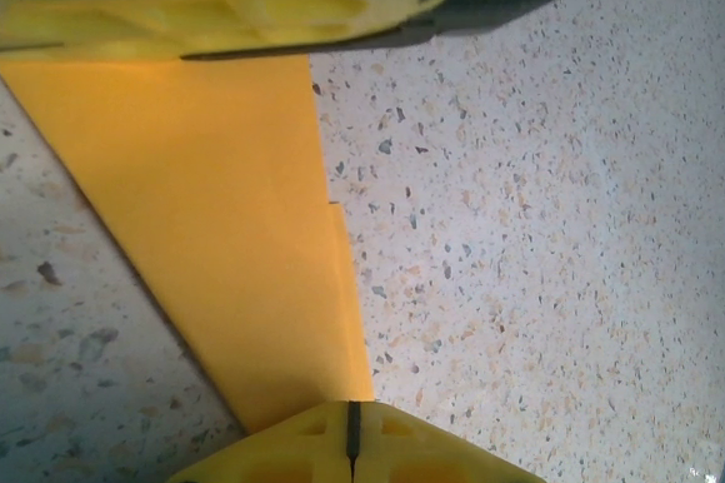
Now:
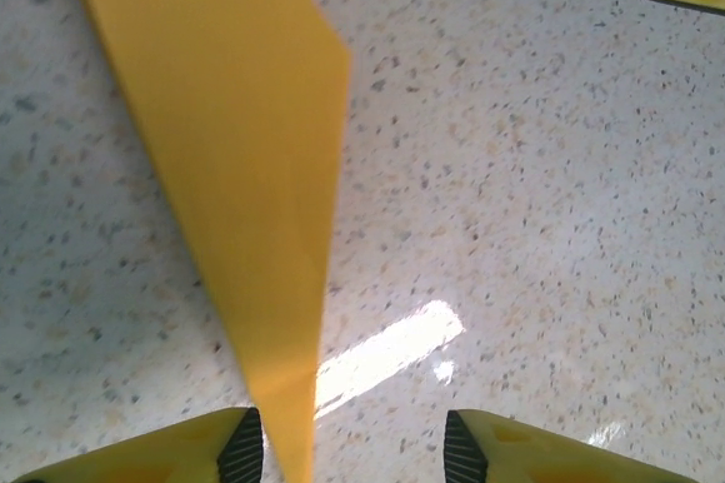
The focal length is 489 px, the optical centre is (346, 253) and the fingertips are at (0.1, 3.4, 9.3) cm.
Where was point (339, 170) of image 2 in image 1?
[355, 273]
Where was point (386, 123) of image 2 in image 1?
[400, 197]
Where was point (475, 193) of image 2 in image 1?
[495, 274]
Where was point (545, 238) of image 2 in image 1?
[558, 313]
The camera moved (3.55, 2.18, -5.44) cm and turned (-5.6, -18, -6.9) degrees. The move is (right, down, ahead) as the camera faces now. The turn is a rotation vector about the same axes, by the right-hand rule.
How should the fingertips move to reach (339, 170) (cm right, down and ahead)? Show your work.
Match in image 1: (355, 273)
Lens distortion: small
Without the rotation = (355, 273) rotated by (5.6, 18, 6.9) degrees = (515, 235)
Disparity in x = 515 - 339 = 176 px
Pixels from centre = 515 - 346 = 169 px
Depth = (focal length * move right - pixels from centre * move ahead) / disparity = (489 * 3.55 - 169 * (-5.44)) / 176 = (1735.95 - (-919.36)) / 176 = 2655.31 / 176 = 15.1 cm
Right of the camera = (x - centre x) * depth / focal length = (339 - 346) * 15.1 / 489 = -0.2 cm
Down from the camera = (y - centre y) * depth / focal length = (170 - 253) * 15.1 / 489 = -2.6 cm
Offset = (right, down, depth) - fingertips = (-0.2, -2.6, 15.1) - (0.1, 3.4, 9.3) = (-0.3, -6.0, 5.8) cm
Between the fingers? no
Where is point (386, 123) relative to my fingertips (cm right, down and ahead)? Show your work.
Match in image 1: (400, 197)
Lens distortion: small
Without the rotation = (400, 197) rotated by (5.6, 18, 6.9) degrees = (579, 158)
Disparity in x = 579 - 386 = 193 px
Pixels from centre = 579 - 346 = 233 px
Depth = (focal length * move right - pixels from centre * move ahead) / disparity = (489 * 3.55 - 233 * (-5.44)) / 193 = (1735.95 - (-1267.52)) / 193 = 3003.47 / 193 = 15.6 cm
Right of the camera = (x - centre x) * depth / focal length = (386 - 346) * 15.6 / 489 = 1.3 cm
Down from the camera = (y - centre y) * depth / focal length = (123 - 253) * 15.6 / 489 = -4.1 cm
Offset = (right, down, depth) - fingertips = (1.3, -4.1, 15.6) - (0.1, 3.4, 9.3) = (1.2, -7.5, 6.3) cm
Between the fingers? no
